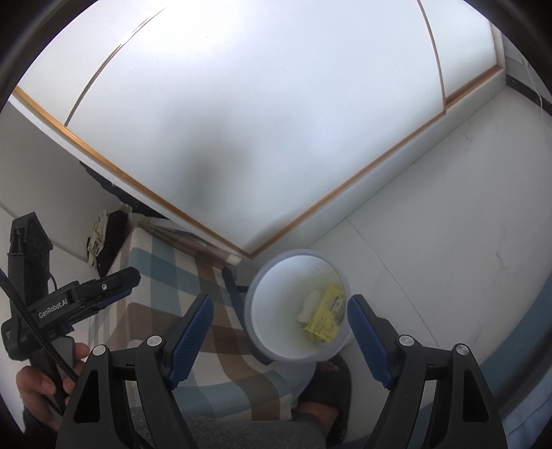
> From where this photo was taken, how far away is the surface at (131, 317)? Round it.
24 cm
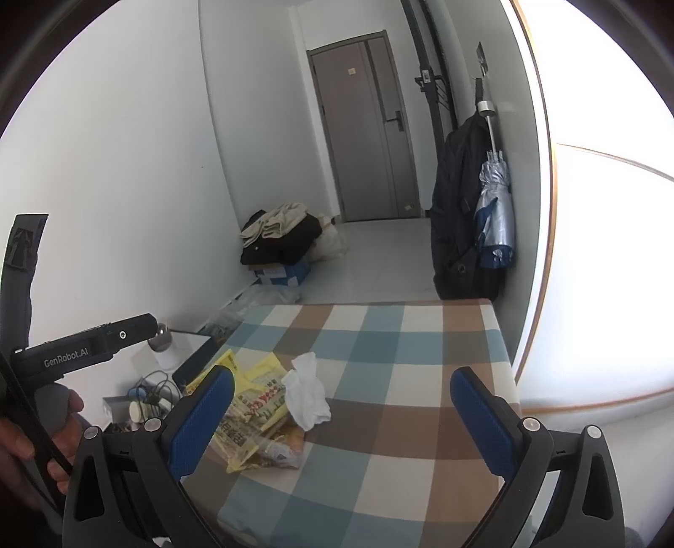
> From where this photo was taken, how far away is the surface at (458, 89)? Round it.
78 cm
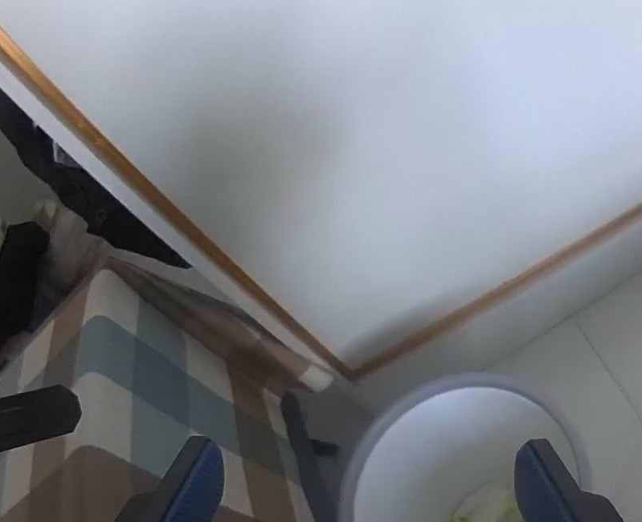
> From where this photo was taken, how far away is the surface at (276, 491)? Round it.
43 cm
